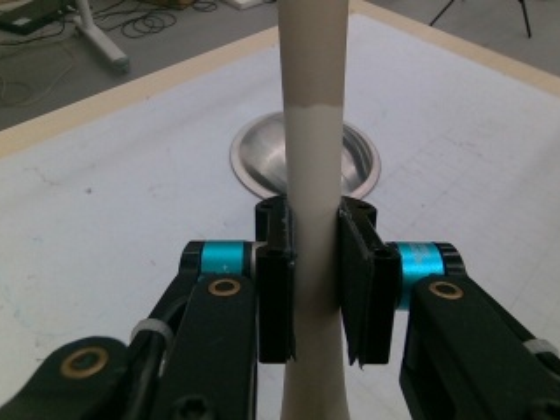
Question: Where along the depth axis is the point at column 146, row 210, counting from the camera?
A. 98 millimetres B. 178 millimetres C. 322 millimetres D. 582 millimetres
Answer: C

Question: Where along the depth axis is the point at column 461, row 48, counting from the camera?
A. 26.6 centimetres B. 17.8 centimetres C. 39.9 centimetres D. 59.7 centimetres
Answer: D

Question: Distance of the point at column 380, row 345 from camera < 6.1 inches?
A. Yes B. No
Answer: A

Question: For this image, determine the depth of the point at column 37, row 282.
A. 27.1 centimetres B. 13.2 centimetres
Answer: A

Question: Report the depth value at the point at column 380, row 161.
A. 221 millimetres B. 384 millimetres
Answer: B

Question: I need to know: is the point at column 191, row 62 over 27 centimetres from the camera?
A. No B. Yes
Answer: B

